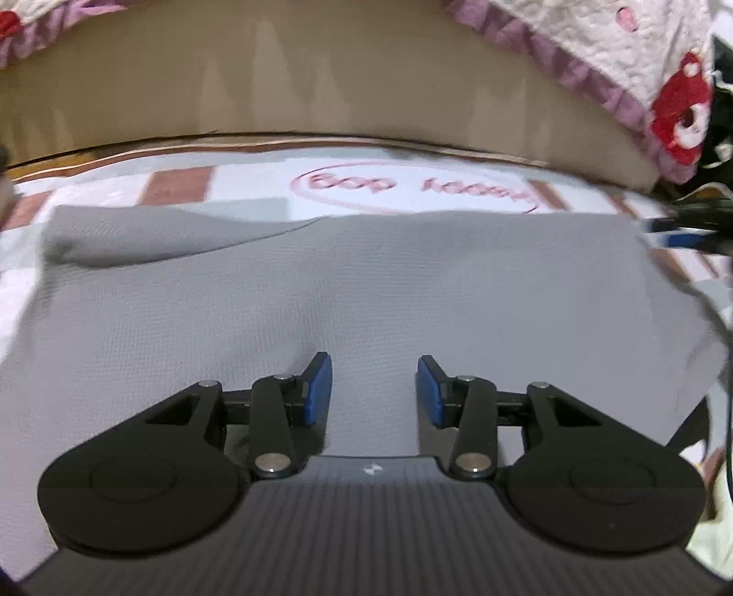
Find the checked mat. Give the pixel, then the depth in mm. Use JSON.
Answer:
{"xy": [178, 184], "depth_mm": 233}

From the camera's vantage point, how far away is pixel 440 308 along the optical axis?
0.179 meters

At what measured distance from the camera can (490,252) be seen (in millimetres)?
211

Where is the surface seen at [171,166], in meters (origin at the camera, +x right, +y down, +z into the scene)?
(-0.181, -0.113, 0.253)

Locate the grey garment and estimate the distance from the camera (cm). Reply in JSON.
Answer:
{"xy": [367, 283], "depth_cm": 17.8}

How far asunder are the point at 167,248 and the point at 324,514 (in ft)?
0.576

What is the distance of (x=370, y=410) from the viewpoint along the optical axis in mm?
140

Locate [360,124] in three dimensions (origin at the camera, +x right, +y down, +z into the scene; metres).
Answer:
(-0.012, -0.167, 0.310)

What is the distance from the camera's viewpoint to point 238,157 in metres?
0.274

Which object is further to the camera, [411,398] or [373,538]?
[411,398]

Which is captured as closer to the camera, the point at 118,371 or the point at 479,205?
the point at 118,371

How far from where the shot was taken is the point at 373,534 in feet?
0.144

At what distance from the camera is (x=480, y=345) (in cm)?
17.1

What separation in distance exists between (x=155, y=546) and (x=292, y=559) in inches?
0.89

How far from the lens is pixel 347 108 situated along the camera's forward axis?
30.0 cm

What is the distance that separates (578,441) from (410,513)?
0.042 m

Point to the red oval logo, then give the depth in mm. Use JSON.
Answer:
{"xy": [412, 184], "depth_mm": 277}

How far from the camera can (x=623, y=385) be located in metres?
0.168

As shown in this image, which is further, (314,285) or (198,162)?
(198,162)

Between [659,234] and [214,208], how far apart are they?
0.491 meters
